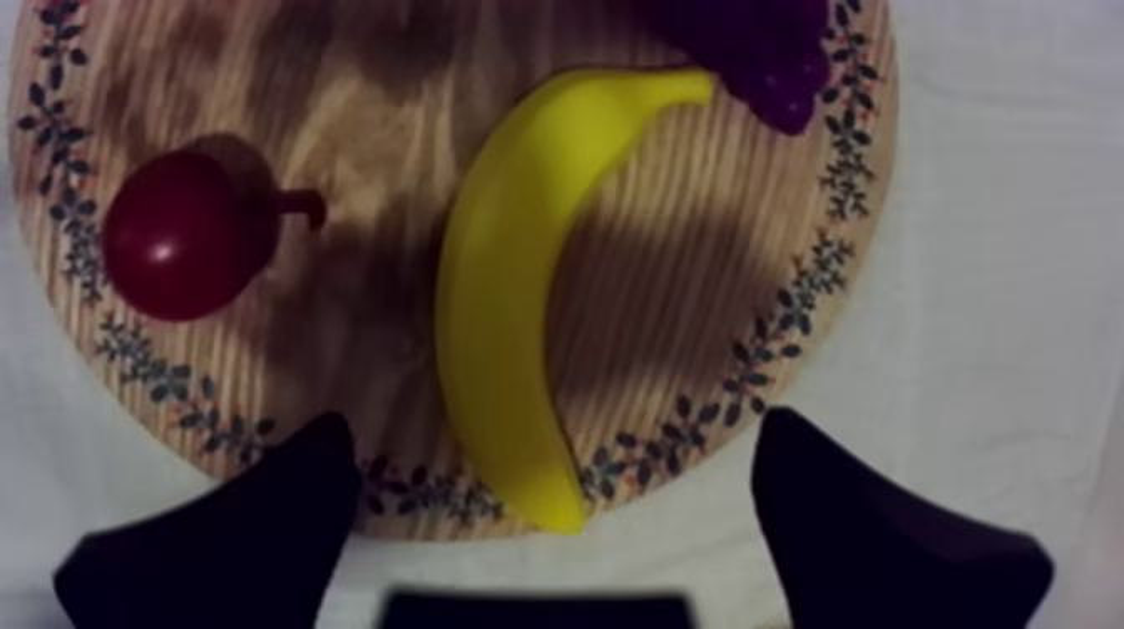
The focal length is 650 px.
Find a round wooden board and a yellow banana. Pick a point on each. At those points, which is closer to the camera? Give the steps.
Round wooden board: pixel (669, 285), depth ≈ 20.9 cm
Yellow banana: pixel (502, 285), depth ≈ 16.8 cm
Compare the depths: 16.8 < 20.9
Answer: yellow banana
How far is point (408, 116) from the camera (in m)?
0.184
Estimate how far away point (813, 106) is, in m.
0.182
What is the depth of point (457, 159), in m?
0.190
